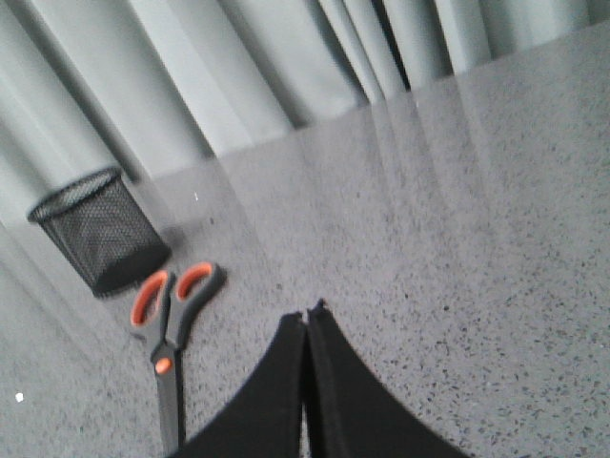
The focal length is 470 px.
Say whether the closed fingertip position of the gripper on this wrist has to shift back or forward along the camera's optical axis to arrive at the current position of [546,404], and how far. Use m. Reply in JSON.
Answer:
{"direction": "forward", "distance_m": 0.075}

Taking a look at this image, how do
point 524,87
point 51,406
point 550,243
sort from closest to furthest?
1. point 550,243
2. point 51,406
3. point 524,87

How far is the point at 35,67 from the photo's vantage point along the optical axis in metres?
0.670

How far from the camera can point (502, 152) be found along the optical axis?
0.377 meters

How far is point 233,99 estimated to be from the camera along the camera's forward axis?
25.72 inches

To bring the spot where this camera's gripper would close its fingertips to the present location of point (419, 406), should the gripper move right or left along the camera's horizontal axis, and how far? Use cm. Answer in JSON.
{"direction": "right", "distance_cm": 5.0}

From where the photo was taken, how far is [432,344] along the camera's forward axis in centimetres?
24.0

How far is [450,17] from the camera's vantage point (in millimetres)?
584

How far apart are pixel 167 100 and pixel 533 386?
2.071ft

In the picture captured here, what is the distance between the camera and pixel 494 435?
0.190 meters

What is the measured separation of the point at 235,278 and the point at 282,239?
0.052 metres

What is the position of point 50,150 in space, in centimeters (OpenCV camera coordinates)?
(-42.6, -11.3, 77.5)

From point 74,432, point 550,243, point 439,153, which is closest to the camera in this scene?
point 550,243

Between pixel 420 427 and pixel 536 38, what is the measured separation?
2.092 feet

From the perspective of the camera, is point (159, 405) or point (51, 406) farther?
point (51, 406)

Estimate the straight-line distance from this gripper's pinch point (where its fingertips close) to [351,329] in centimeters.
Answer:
16.1

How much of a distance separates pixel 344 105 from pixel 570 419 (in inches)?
22.08

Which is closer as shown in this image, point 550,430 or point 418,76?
point 550,430

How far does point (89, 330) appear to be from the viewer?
1.292 feet

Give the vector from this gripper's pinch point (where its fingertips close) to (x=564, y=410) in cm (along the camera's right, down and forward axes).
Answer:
(10.1, 4.4, 7.0)

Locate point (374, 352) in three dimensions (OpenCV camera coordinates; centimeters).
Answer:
(3.5, 7.2, 25.2)

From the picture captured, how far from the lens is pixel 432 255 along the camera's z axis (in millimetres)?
301

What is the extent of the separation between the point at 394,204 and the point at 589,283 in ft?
0.538

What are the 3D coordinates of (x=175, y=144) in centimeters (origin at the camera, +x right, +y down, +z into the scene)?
(-20.3, -11.4, 71.5)

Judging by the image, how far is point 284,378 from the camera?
0.267 feet

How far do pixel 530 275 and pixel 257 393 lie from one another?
0.219 meters

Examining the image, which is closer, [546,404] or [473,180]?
[546,404]
